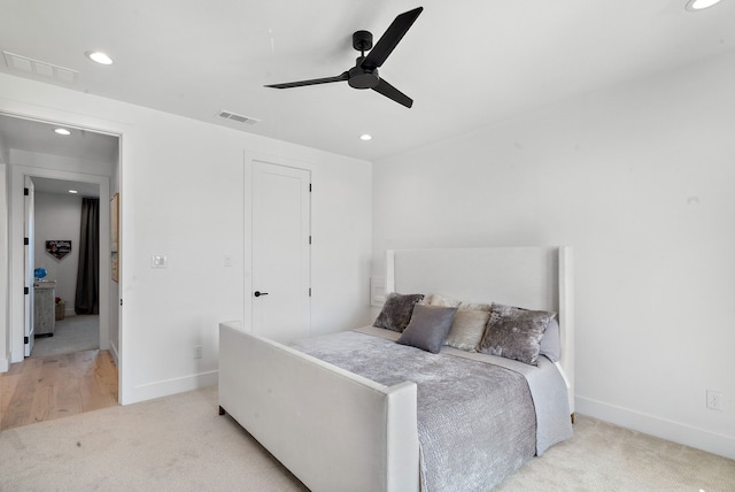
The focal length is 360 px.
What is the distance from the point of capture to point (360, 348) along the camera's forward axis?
2.86 m

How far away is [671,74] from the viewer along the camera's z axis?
8.36 ft

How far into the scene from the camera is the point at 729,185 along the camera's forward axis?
231 cm

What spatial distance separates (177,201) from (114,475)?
219 cm

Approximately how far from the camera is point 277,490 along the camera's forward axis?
2.00 m

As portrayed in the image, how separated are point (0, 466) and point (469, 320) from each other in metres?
3.25

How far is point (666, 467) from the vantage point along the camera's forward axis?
7.15ft

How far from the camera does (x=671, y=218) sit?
2.53 meters

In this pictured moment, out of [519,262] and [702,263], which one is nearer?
[702,263]

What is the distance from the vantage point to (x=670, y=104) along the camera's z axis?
2553mm

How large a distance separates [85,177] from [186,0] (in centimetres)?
413

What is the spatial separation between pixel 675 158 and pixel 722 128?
0.28 m

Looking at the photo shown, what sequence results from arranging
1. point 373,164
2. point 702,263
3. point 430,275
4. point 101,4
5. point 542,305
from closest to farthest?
1. point 101,4
2. point 702,263
3. point 542,305
4. point 430,275
5. point 373,164

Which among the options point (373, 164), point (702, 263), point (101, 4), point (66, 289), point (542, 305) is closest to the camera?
point (101, 4)

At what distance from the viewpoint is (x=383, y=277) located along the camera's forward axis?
4.77 meters

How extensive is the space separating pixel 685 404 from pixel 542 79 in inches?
97.5

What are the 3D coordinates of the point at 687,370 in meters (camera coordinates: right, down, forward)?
(2.18, 0.85, 2.46)

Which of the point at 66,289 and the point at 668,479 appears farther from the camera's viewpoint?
the point at 66,289

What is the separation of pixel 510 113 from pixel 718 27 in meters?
1.42

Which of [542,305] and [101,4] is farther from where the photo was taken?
[542,305]

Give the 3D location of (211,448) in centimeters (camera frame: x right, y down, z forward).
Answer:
(-104, 135, 241)

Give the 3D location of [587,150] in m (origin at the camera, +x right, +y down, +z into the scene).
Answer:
(1.79, -0.78, 2.94)

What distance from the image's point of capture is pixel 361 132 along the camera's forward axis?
3.83 metres
